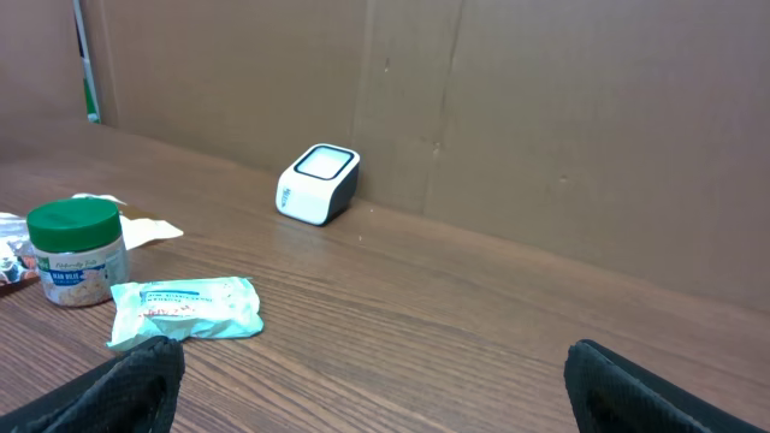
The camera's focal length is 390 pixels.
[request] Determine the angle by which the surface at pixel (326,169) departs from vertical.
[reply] 70 deg
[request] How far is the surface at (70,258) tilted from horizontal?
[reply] 88 deg
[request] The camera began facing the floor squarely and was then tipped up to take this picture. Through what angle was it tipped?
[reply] 66 deg
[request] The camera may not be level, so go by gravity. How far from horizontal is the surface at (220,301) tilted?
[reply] 14 deg
